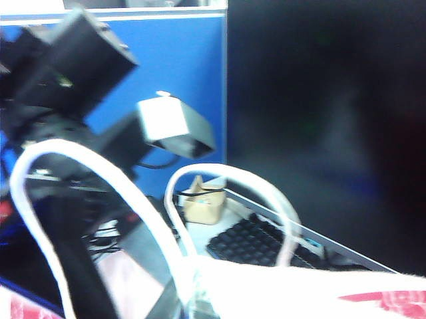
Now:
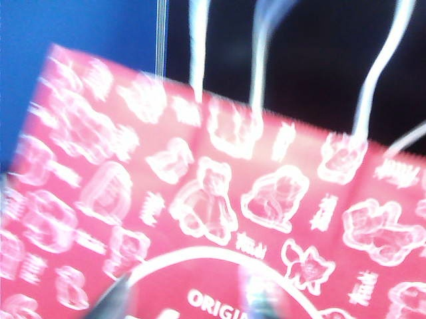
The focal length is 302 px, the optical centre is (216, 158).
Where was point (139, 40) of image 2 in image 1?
[213, 110]
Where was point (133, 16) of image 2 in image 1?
[208, 95]
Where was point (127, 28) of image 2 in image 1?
[204, 105]
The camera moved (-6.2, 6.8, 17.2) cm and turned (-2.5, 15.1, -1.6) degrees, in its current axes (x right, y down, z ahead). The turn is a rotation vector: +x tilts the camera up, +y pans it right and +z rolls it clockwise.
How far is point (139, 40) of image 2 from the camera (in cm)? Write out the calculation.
In image 1: (213, 110)
Lens distortion: small
Corrected for the turn = (213, 110) rotated by (2.5, -15.1, 1.6) degrees = (133, 93)
Shift in y = 93 - 40 = 53 px
Pixels from centre = 93 - 158 = -65 px
Depth = (focal length · move down - pixels from centre · move ahead) / shift = (302 · 6.8 - (-65) · 17.2) / 53 = (2053.6 - (-1118)) / 53 = 3171.6 / 53 = 59.8 cm
